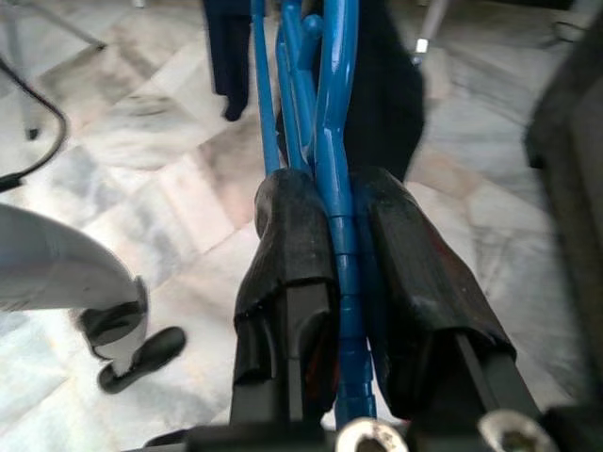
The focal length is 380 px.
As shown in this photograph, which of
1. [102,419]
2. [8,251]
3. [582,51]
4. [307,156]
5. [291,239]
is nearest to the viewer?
[291,239]

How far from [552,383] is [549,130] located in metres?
0.60

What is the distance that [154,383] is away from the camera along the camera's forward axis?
73.9cm

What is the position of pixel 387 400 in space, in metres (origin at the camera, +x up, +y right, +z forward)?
(-0.033, 0.015, 0.068)

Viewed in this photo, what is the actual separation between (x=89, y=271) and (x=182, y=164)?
64.4 centimetres

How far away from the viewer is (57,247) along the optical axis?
0.32 meters

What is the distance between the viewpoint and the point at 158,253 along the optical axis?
2.851 ft

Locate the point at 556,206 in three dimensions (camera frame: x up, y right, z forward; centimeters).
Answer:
(3.2, 61.6, 91.1)

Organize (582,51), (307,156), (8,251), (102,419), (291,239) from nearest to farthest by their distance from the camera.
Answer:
1. (291,239)
2. (307,156)
3. (8,251)
4. (102,419)
5. (582,51)

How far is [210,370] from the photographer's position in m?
0.74

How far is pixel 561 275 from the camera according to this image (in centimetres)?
88.1

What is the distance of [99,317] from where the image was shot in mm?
429

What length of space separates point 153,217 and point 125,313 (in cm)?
50.3

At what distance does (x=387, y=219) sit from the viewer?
0.225 ft

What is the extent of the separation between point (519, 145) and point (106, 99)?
3.754 ft

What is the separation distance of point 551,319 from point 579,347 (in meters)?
0.08

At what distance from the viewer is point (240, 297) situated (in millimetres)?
66

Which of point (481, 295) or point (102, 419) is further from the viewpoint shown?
point (102, 419)

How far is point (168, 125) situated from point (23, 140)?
15.04 inches

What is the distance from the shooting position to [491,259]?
895 millimetres

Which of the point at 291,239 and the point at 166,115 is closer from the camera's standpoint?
the point at 291,239

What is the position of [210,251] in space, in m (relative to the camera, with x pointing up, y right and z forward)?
(-0.074, -0.211, 0.875)

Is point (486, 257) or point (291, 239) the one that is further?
point (486, 257)
